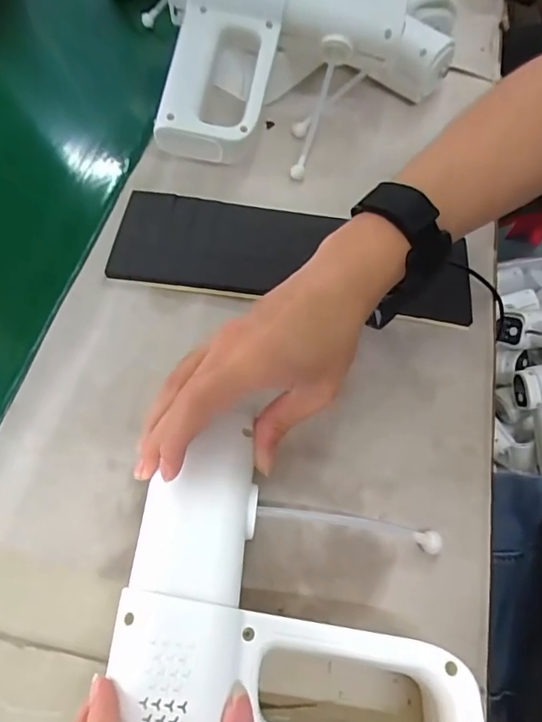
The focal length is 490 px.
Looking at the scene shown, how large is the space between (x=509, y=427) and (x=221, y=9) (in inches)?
28.99

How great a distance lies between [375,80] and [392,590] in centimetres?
49.2

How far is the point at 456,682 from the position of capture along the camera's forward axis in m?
0.235

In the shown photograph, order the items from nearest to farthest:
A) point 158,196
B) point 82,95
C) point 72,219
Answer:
point 158,196, point 82,95, point 72,219

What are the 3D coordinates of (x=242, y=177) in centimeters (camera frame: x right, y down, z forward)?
(-2.7, -17.7, 47.2)

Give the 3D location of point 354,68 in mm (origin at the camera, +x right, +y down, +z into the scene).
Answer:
(85, -298, 499)

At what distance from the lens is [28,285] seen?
1.936m

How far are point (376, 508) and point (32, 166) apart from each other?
1.781 m

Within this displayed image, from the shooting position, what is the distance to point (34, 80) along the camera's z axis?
1419 mm

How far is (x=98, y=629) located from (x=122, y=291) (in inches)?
9.44

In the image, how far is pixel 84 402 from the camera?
0.353m

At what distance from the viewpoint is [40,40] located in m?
1.298

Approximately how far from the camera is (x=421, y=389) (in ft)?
1.232

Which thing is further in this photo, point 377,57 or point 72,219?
point 72,219

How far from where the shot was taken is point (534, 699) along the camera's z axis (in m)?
0.377

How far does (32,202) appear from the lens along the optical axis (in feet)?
5.741

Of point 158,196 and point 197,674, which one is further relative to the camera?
point 158,196

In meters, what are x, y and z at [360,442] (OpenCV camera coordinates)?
(0.064, 0.059, 0.353)

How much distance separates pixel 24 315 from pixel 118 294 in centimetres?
179.9

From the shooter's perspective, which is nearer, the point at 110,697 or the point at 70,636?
the point at 110,697

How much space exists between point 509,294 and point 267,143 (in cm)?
61.4

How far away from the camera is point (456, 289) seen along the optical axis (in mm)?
397

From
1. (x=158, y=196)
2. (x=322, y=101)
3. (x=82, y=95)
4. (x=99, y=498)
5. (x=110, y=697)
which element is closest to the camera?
(x=110, y=697)
